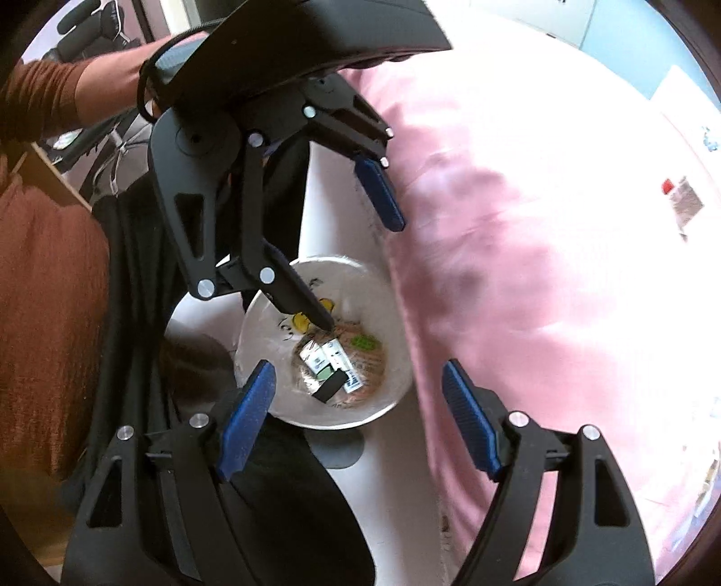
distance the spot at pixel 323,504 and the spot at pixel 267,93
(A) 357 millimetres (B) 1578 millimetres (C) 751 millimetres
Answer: (A) 357 millimetres
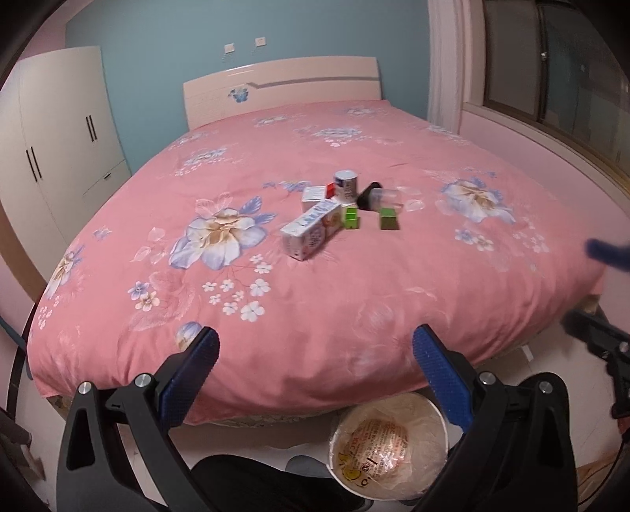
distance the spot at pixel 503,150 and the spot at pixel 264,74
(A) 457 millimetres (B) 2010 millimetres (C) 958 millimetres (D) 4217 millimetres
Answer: (B) 2010 millimetres
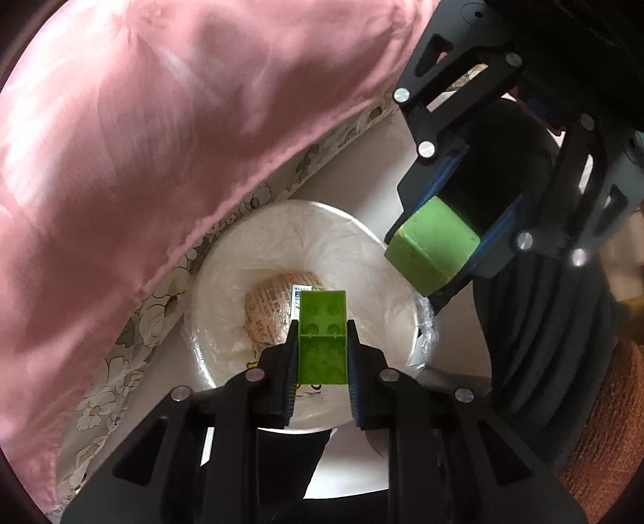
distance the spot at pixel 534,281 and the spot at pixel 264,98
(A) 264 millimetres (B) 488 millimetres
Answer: (A) 264 millimetres
